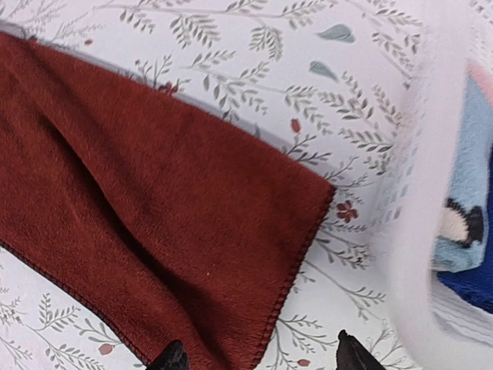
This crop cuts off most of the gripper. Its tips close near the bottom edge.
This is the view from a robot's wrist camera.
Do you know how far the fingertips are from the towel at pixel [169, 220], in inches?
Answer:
3.8 inches
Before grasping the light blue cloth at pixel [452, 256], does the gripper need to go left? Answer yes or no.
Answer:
No
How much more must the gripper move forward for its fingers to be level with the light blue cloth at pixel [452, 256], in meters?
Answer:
0.033 meters
